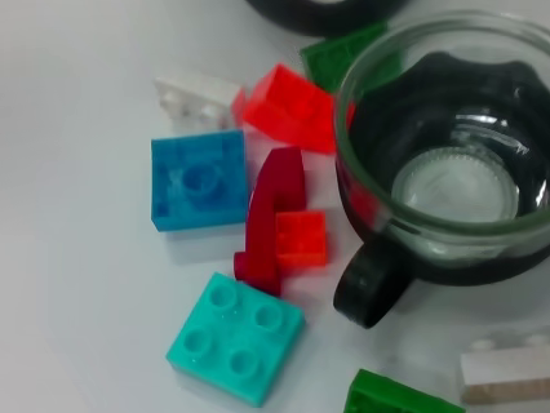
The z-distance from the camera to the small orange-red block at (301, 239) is 24.5 centimetres.
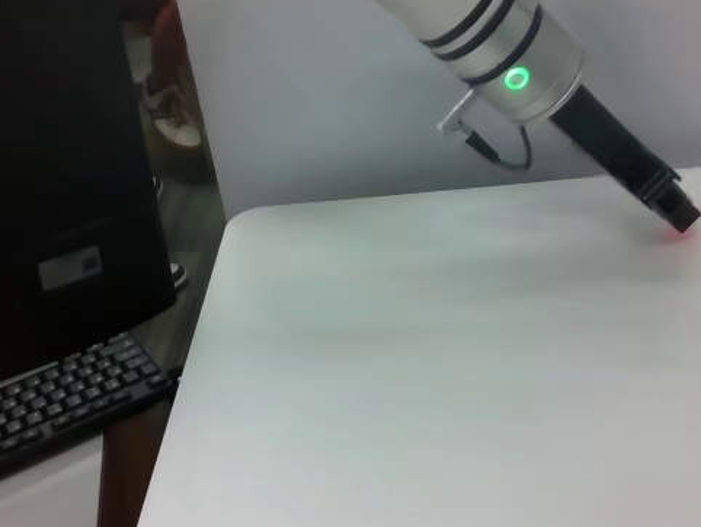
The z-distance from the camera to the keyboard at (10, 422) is 80.5 centimetres.
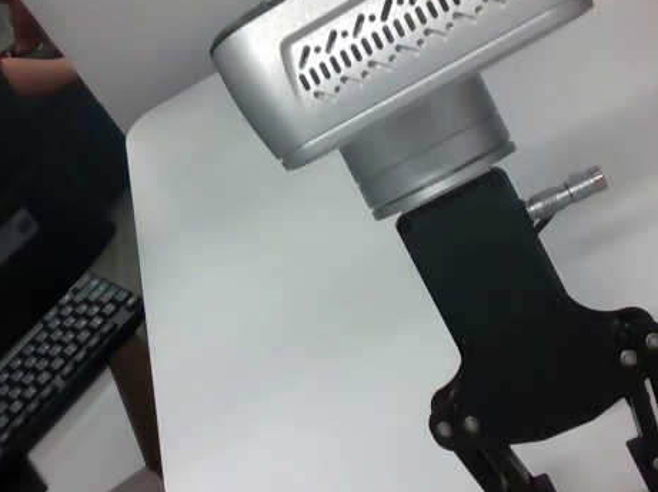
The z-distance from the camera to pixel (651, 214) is 44.2 centimetres.
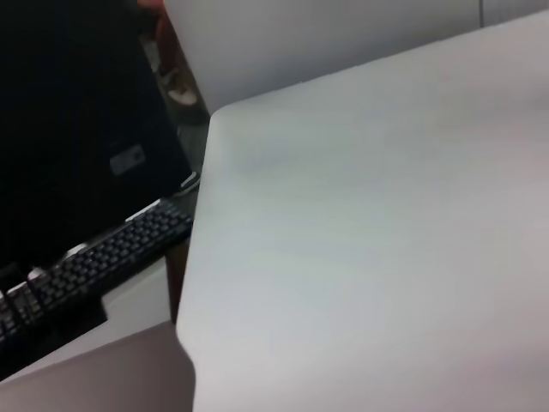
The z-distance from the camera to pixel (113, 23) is 64.8 centimetres.
